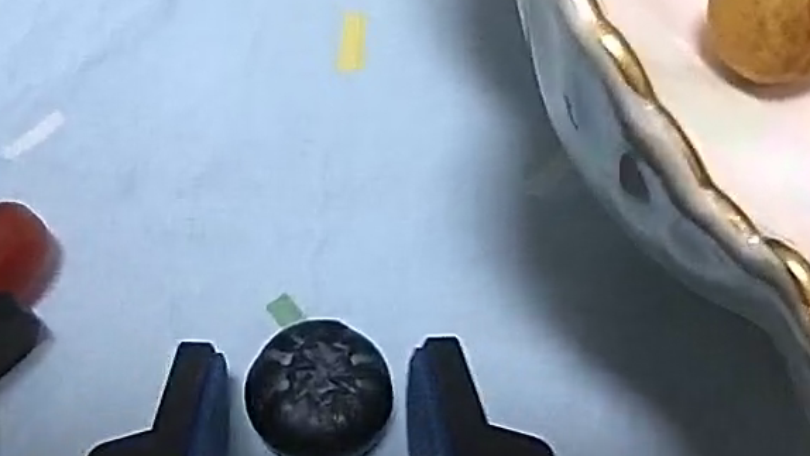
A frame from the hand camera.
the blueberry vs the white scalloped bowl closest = the white scalloped bowl
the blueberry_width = 2.1 centimeters
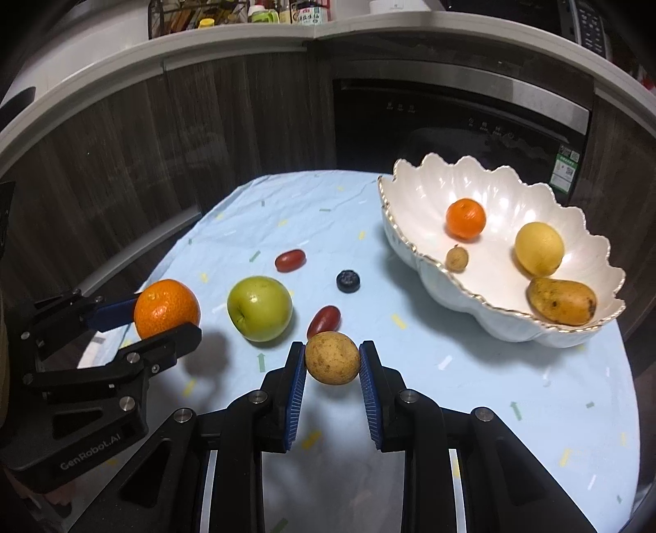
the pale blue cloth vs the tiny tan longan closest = the pale blue cloth
